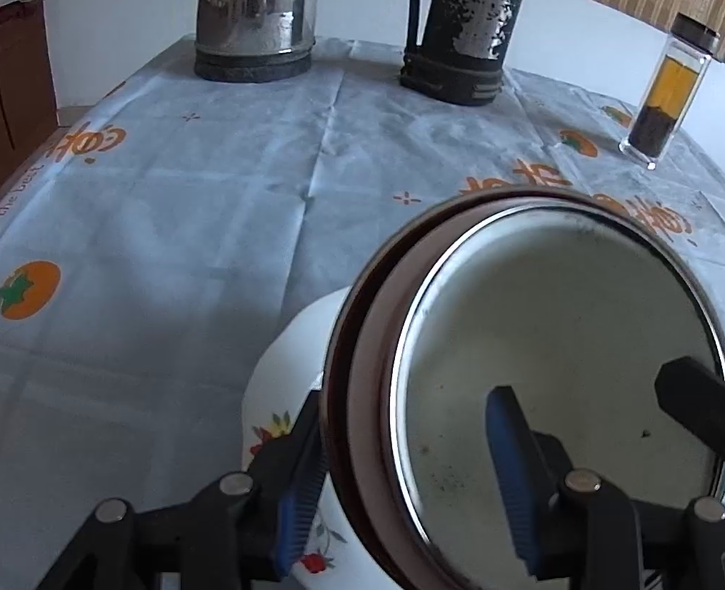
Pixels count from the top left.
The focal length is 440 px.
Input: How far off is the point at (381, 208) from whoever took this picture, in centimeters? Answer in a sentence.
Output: In camera coordinates, the point at (381, 208) has a depth of 32.5 centimeters.
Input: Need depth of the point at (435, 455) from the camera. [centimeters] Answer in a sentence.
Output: The distance from the camera to the point at (435, 455) is 12.5 centimeters.
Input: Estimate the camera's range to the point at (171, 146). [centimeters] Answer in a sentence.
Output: Measured from the camera, the point at (171, 146) is 35.7 centimeters away.
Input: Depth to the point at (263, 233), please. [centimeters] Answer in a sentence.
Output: The z-distance from the camera to the point at (263, 233) is 29.3 centimeters.
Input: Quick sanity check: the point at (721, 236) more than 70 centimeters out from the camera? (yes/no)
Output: no
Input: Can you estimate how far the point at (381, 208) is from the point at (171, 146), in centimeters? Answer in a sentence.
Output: distance from the point at (171, 146) to the point at (381, 208) is roughly 20.6 centimeters
